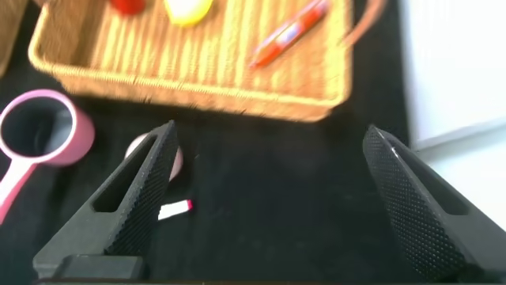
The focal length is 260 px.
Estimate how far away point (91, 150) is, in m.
0.355
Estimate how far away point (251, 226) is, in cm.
34.8
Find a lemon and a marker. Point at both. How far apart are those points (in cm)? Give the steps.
Lemon: pixel (186, 11), depth ≈ 36.6 cm
Marker: pixel (292, 30), depth ≈ 38.7 cm
Gap in the image plane ≈ 15.6 cm
Depth gap = 38.7 − 36.6 = 2.1 cm
Straight-line distance = √(gap in the image plane² + depth gap²) = √(15.6² + 2.1²) = 15.7 cm
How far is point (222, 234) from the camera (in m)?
0.343
